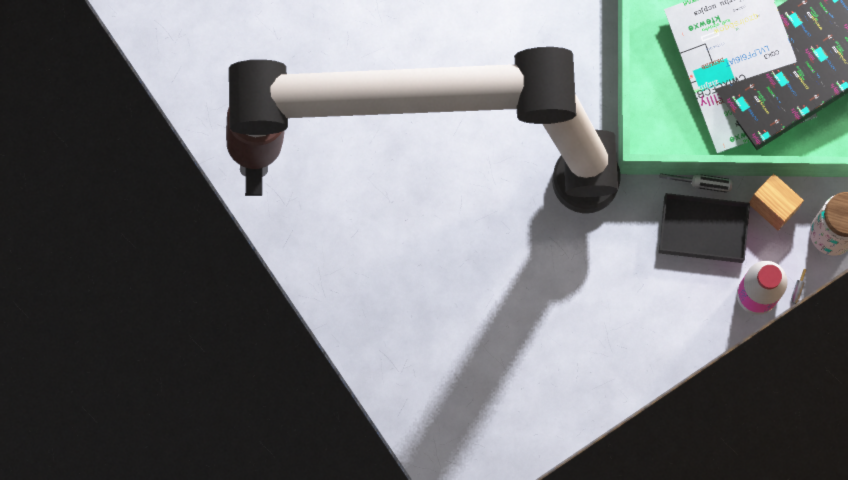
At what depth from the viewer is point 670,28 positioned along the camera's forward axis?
11.467ft

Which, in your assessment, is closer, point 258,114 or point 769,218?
point 258,114

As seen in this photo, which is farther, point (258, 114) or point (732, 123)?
point (732, 123)

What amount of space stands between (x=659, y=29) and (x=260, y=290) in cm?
88.7

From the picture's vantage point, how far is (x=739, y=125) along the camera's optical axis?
11.289 feet

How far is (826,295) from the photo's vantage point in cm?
407.2

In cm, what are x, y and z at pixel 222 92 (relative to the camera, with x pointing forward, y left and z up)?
(347.7, 26.9, 19.7)

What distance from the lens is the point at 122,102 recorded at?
4.13m

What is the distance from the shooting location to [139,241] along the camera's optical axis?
408.4cm

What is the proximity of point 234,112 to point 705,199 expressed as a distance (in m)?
0.73

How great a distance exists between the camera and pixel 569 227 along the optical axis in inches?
135.47

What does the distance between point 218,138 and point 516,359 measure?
0.49 meters

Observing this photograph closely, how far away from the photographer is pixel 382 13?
3501 mm

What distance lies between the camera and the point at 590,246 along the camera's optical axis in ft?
11.27

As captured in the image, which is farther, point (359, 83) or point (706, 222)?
point (706, 222)

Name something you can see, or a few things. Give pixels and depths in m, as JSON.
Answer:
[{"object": "bottle", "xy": [762, 287], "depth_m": 3.315}, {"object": "book", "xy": [727, 54], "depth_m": 3.450}]

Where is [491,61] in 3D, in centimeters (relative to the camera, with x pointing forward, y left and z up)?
(348.8, -9.0, 23.9)

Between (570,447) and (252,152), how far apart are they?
0.60 m
